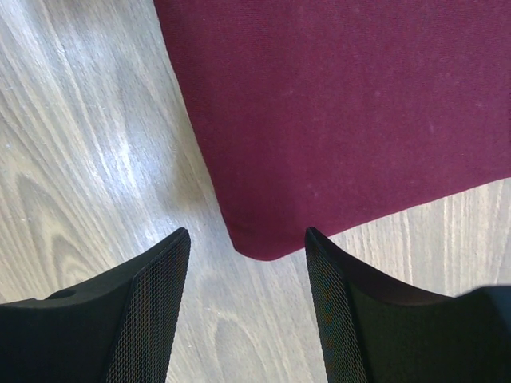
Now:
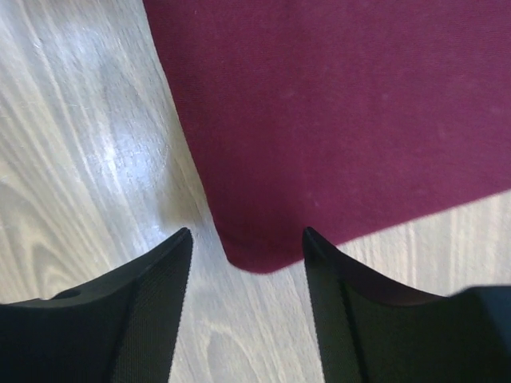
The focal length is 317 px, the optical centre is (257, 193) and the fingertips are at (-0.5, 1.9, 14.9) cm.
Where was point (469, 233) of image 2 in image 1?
[461, 221]
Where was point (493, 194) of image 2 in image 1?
[480, 183]
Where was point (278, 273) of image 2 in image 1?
[281, 261]
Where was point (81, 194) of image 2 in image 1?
[97, 188]
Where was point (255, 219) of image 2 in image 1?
[259, 209]
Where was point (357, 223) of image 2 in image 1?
[354, 211]
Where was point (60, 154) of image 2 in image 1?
[79, 150]
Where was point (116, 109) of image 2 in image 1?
[130, 108]
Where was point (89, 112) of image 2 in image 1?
[106, 111]
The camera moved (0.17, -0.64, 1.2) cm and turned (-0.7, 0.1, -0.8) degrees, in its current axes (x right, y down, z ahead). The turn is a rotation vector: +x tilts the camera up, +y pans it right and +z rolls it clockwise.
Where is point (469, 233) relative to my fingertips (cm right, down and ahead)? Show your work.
Same point in image 1: (461, 221)
Lens distortion: small
Without the rotation = (461, 221) rotated by (0.7, -0.1, 0.8) degrees = (460, 220)
Shift in y = 220 - 233 = -13 px
Pixels from centre = 220 - 193 = 27 px
Depth = (focal length * move down - pixels from centre * move ahead) / shift = (317 * (-0.64) - 27 * 1.2) / (-13) = (-202.88 - 32.4) / (-13) = -235.28 / (-13) = 18.1 cm
Right of the camera ≈ 12.3 cm
Down from the camera ≈ 2.3 cm
From the fingertips = (right, down, depth) - fingertips = (12.3, 2.3, 18.1) - (-0.5, 1.9, 14.9) = (12.8, 0.4, 3.2) cm
Would the fingertips close on that exact spot? no
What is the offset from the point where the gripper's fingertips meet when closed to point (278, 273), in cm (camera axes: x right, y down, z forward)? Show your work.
Same point in image 1: (281, 261)
Lens distortion: small
Without the rotation = (281, 261) rotated by (0.7, -0.1, 0.8) degrees = (279, 257)
Shift in y = 257 - 273 = -16 px
Pixels from centre = 257 - 193 = 64 px
Depth = (focal length * move down - pixels from centre * move ahead) / shift = (317 * (-0.64) - 64 * 1.2) / (-16) = (-202.88 - 76.8) / (-16) = -279.68 / (-16) = 17.5 cm
Right of the camera = (x - centre x) * depth / focal length = (278 - 257) * 17.5 / 317 = 1.2 cm
Down from the camera = (y - centre y) * depth / focal length = (273 - 193) * 17.5 / 317 = 4.4 cm
From the fingertips = (right, down, depth) - fingertips = (1.2, 4.4, 17.5) - (-0.5, 1.9, 14.9) = (1.7, 2.5, 2.6) cm
Would the fingertips close on that exact spot? no
